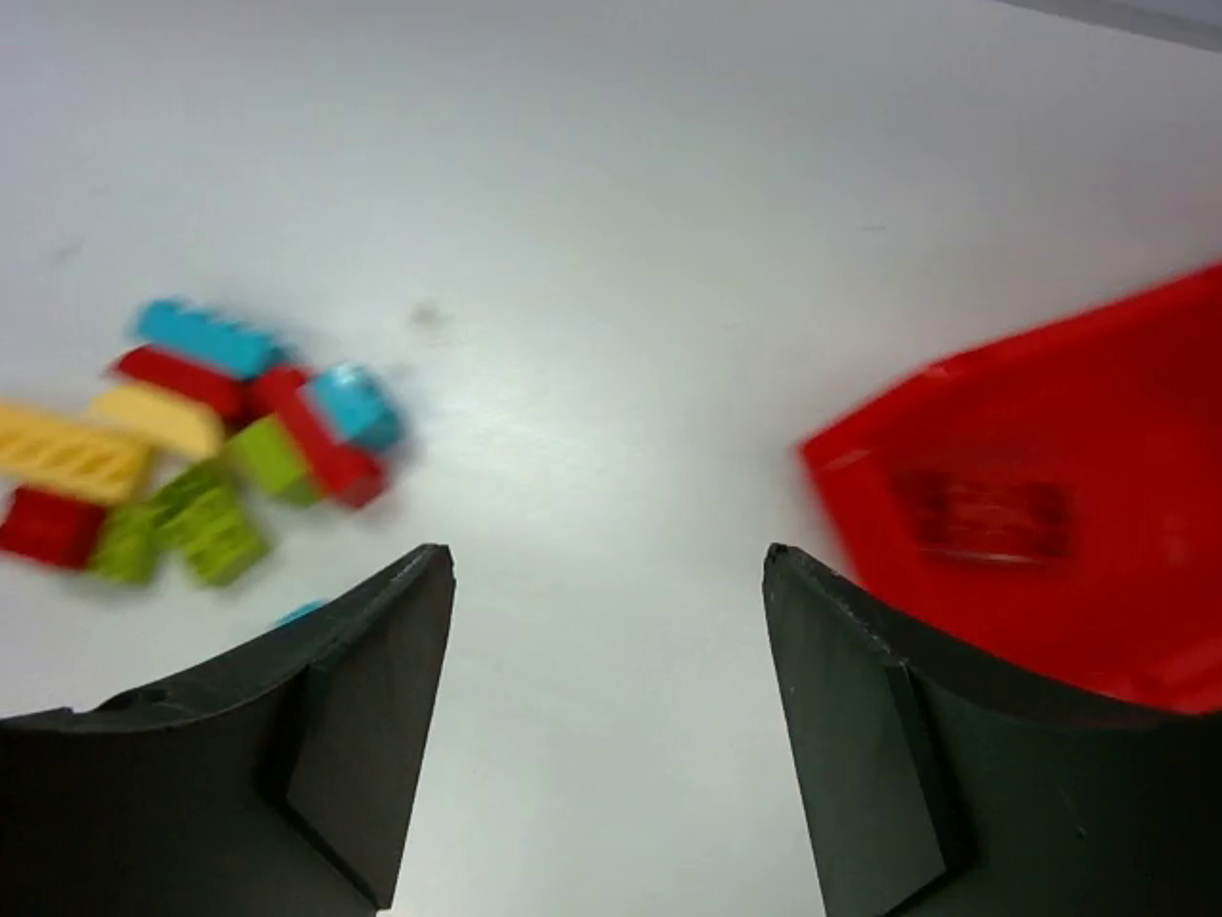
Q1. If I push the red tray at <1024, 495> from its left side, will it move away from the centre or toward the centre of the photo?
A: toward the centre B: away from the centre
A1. B

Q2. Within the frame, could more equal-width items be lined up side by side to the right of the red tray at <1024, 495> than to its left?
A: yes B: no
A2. B

